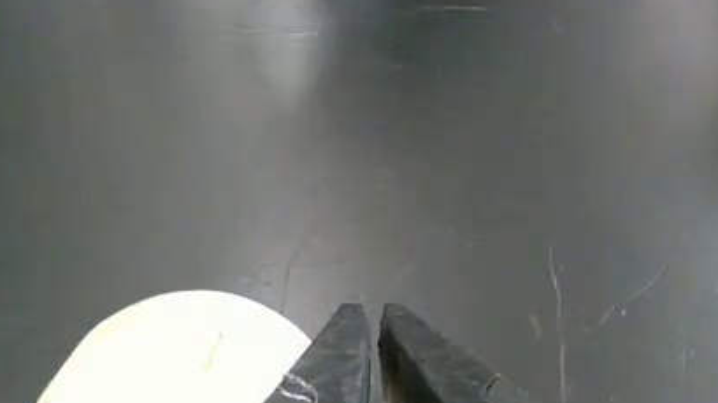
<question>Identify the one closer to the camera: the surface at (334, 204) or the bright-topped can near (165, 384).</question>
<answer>The closer one is the bright-topped can near (165, 384).</answer>
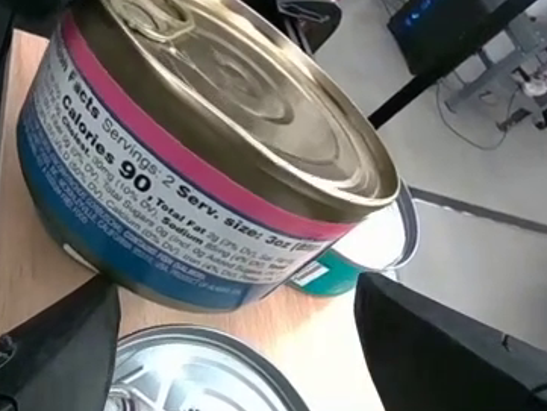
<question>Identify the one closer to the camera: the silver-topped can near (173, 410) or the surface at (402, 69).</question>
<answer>The closer one is the silver-topped can near (173, 410).</answer>
